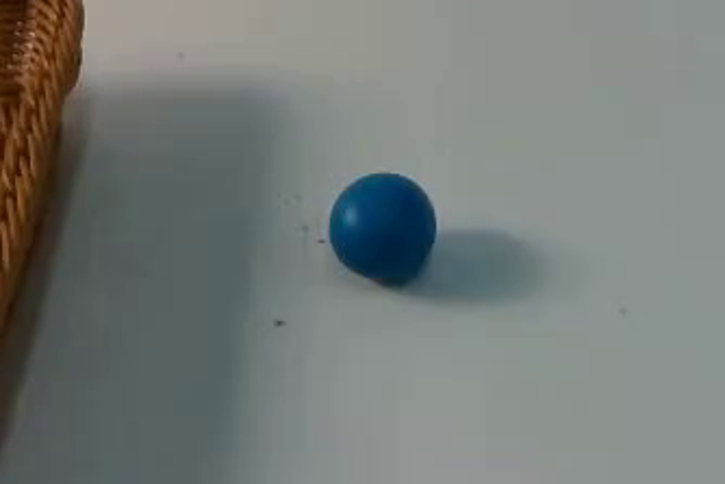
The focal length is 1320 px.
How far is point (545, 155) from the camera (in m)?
0.573
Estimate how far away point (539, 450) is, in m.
0.468
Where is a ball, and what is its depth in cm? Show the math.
Position in the image: (383, 228)
Opposite edges: (330, 209), (433, 244)
Span in pixels = sqrt((433 - 330)**2 + (244 - 209)**2) = 109 px
Actual span ~ 4.2 cm
Distance = focal length * actual span / span in pixels = 1320 * 4.2 / 109 = 50.9 cm
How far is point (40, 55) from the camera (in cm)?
55.6
